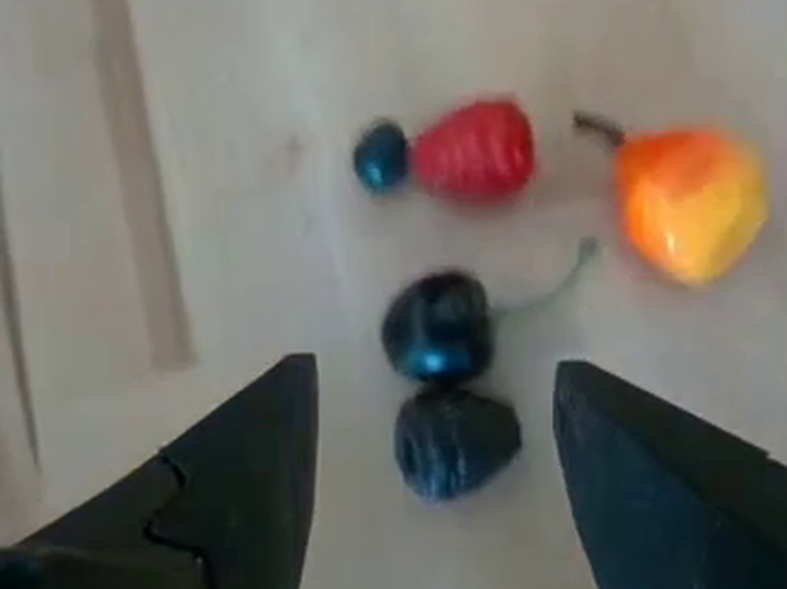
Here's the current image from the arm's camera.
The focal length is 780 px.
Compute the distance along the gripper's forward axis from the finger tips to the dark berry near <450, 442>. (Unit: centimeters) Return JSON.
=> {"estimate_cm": 4}
